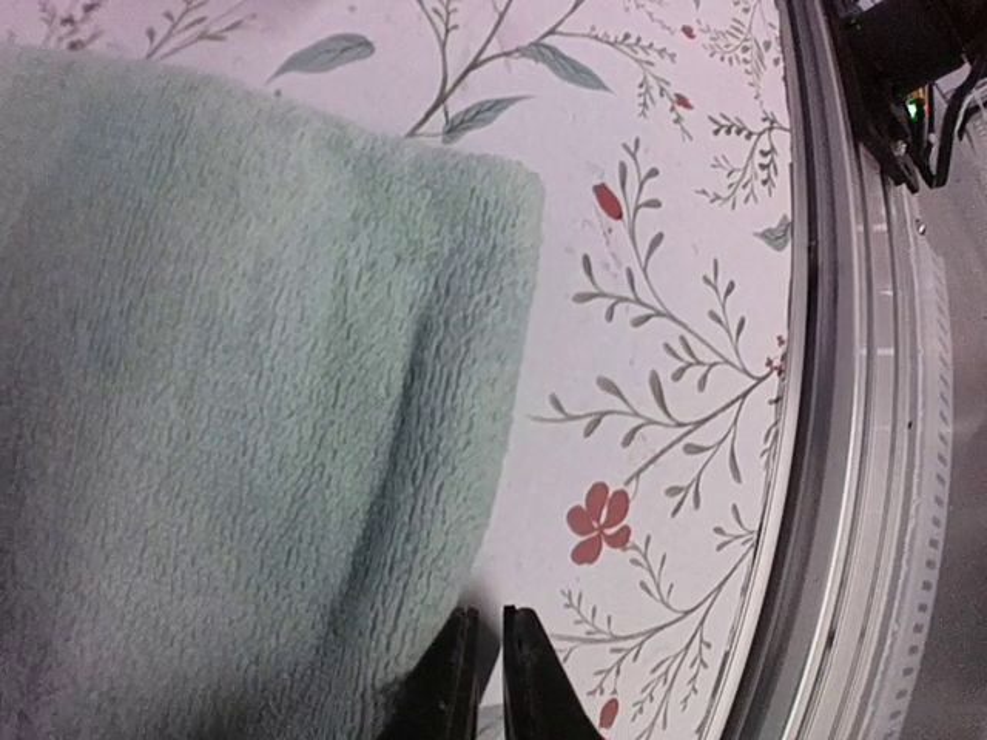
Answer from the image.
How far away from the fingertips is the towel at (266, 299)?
7.3 centimeters
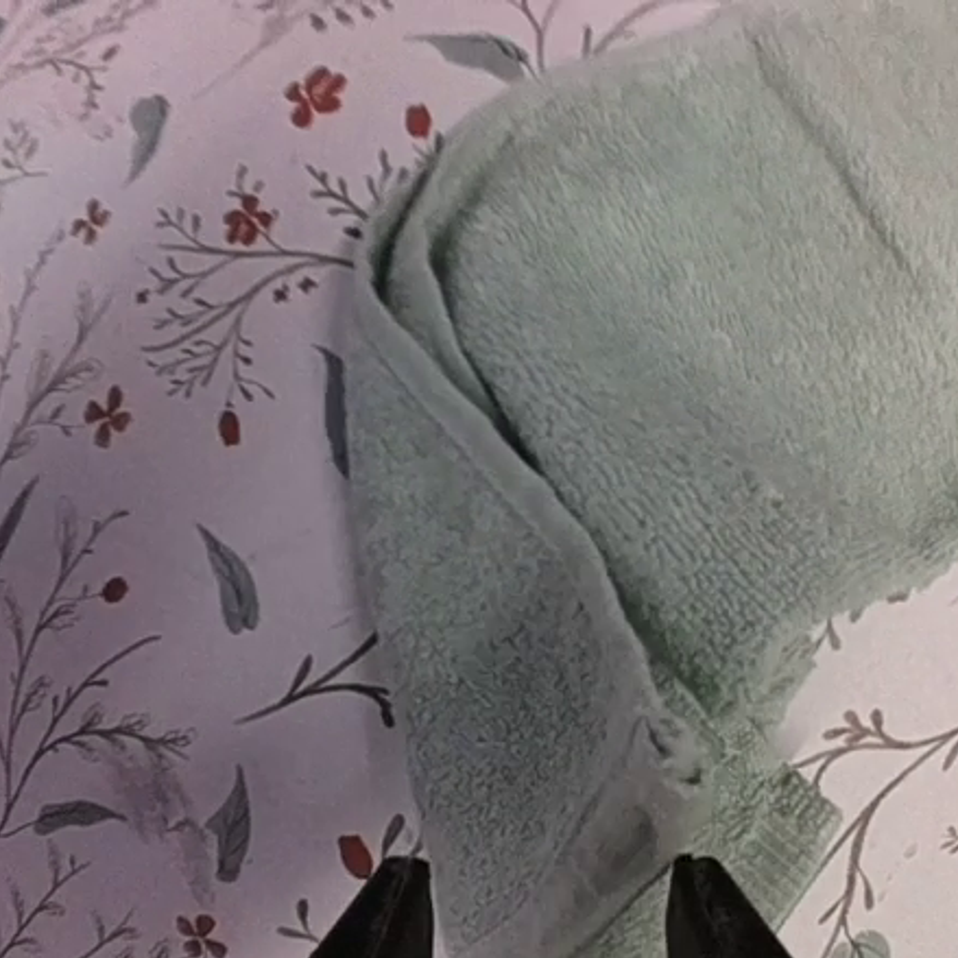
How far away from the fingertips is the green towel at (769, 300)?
12.1 centimeters
